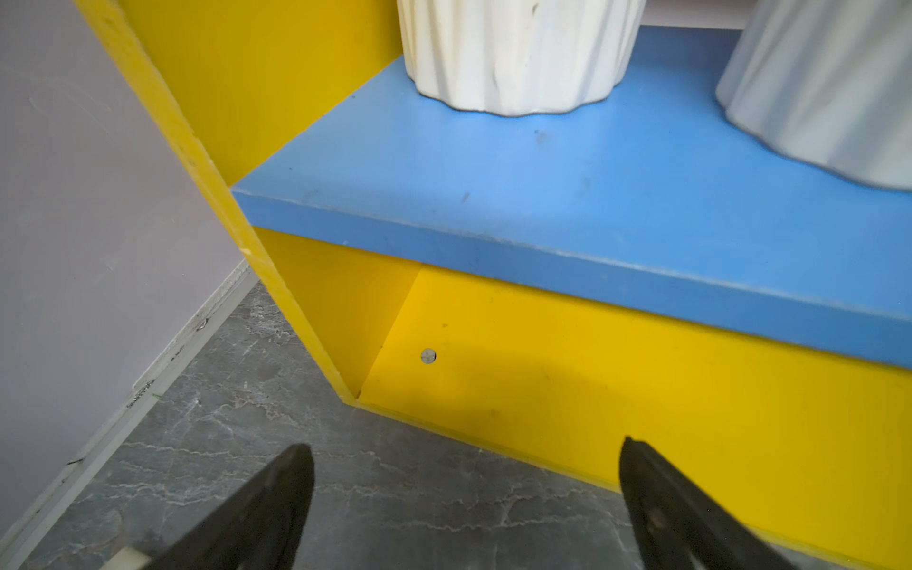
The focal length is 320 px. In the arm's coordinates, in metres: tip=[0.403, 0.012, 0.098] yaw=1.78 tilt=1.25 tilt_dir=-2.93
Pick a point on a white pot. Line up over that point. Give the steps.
White pot: at (511, 58)
Going straight down, the gripper lands at: (460, 522)
Gap right in the picture ≈ 0.018 m
Gap up in the picture ≈ 0.088 m
Picture right, in the arm's axes = (cos(yaw), sin(yaw)) = (cos(1.78), sin(1.78)) = (-0.208, 0.978)
Picture up, in the arm's axes = (-sin(yaw), cos(yaw)) = (-0.978, -0.208)
Move = gap right × picture right + gap up × picture up = 0.018 × (-0.208, 0.978) + 0.088 × (-0.978, -0.208) = (-0.090, -0.001) m
New position = tip + move = (0.403, 0.012) + (-0.090, -0.001) = (0.313, 0.011) m
Distance to move = √((-0.090)² + (-0.001)²) = 0.090 m
Lined up to begin with (within 0.02 m)? 0.090 ≥ 0.02, so no
